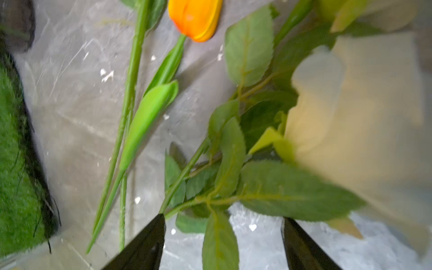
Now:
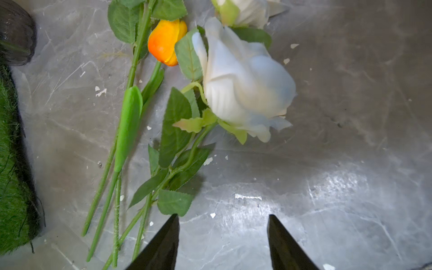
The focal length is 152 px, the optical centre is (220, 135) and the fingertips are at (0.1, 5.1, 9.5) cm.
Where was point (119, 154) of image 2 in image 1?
[133, 150]
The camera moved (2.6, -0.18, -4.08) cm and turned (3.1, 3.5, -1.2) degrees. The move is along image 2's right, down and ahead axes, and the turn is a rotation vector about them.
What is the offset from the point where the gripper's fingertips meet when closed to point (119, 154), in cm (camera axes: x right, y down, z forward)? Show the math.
Match in image 1: (133, 150)
Lens distortion: small
With the camera's turn undone = (133, 150) rotated by (-3.1, -3.5, 1.2) degrees = (119, 157)
Shift in y = 157 - 154 = 3 px, too small to triangulate
Depth by eye ≈ 16.9 cm
Right of the camera = (x - centre x) · depth / focal length = (119 - 220) · 16.9 / 152 = -11.2 cm
Down from the camera = (y - centre y) · depth / focal length = (154 - 135) · 16.9 / 152 = 2.1 cm
From the fingertips = (right, down, depth) - fingertips = (-11.2, 2.1, 16.9) - (0.1, 5.1, 9.5) = (-11.3, -3.0, 7.4) cm
Would the fingertips close on that exact spot? no
